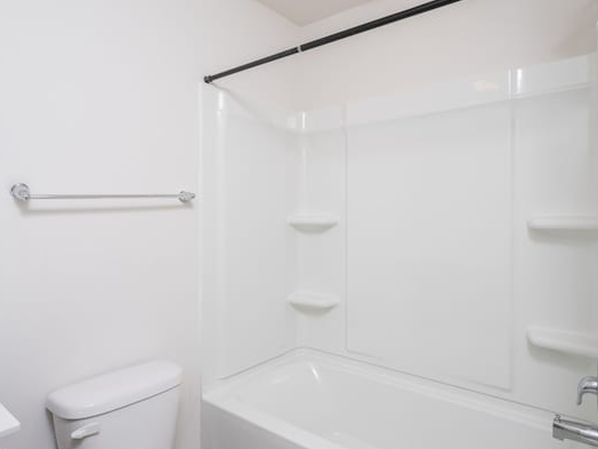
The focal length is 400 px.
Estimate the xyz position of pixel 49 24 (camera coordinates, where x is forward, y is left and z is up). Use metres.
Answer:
(1.35, 0.83, 0.67)

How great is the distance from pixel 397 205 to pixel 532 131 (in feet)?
2.17

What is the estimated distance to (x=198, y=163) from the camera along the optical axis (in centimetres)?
183

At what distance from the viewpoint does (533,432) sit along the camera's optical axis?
1.60 meters

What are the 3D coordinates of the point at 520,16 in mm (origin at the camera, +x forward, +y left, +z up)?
(1677, -934, 874)

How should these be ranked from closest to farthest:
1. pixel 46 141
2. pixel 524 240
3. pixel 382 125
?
1. pixel 46 141
2. pixel 524 240
3. pixel 382 125

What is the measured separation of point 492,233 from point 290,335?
1243 millimetres

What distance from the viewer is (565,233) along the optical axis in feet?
5.14

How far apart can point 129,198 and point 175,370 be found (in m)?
0.68

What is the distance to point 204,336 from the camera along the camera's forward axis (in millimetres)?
1862

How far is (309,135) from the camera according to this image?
234 centimetres

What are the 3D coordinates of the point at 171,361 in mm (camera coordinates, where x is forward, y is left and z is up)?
(1714, 540, -581)

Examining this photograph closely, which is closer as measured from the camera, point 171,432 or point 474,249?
point 171,432

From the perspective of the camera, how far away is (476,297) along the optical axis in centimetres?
179

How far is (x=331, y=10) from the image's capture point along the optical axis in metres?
2.22

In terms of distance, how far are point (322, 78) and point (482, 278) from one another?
4.55ft

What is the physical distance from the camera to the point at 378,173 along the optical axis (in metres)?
2.07

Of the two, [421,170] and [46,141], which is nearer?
[46,141]

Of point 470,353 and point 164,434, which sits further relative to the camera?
point 470,353

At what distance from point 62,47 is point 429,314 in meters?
1.86

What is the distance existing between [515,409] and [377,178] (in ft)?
3.95

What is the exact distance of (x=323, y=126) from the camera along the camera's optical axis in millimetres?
2251

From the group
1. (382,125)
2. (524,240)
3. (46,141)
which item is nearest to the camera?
(46,141)
